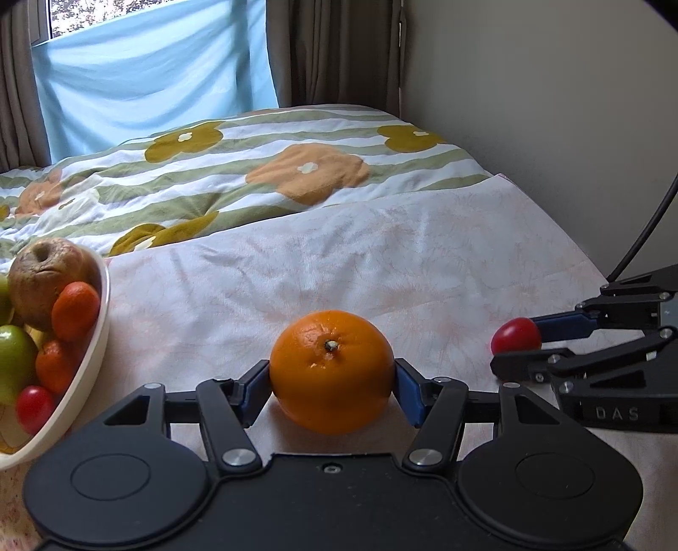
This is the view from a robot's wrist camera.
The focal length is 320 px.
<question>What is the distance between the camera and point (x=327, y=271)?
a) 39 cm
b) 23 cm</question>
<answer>b</answer>
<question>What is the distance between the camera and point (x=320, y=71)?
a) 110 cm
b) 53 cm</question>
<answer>a</answer>
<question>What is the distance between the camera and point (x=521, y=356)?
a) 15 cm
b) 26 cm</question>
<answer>a</answer>
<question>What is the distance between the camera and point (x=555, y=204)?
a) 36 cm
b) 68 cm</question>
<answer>b</answer>
